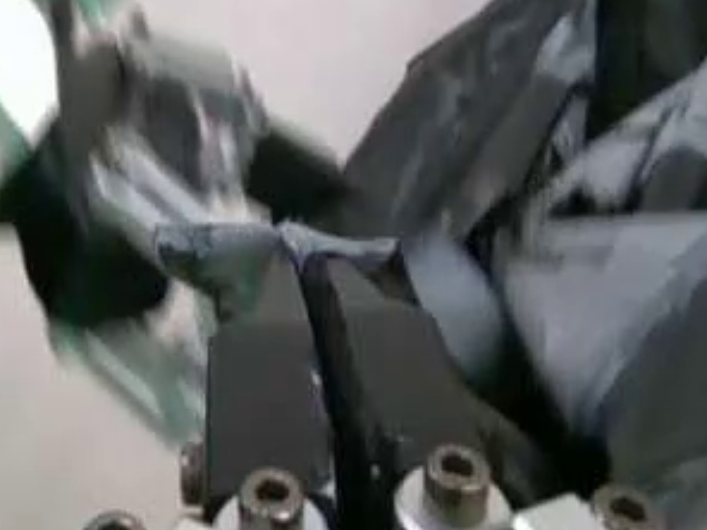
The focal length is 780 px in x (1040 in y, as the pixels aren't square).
farther object (the spot at (x=471, y=149) | the spot at (x=56, y=376)) = the spot at (x=56, y=376)
the spot at (x=500, y=111) z distance from camera = 43 centimeters
relative depth the spot at (x=144, y=464) wrt the spot at (x=581, y=278) = 22 centimeters
the spot at (x=638, y=244) camera range = 39 centimeters
the spot at (x=445, y=65) distance from viewpoint = 43 centimeters
3D distance between the spot at (x=581, y=278) and the spot at (x=471, y=149) = 8 centimeters
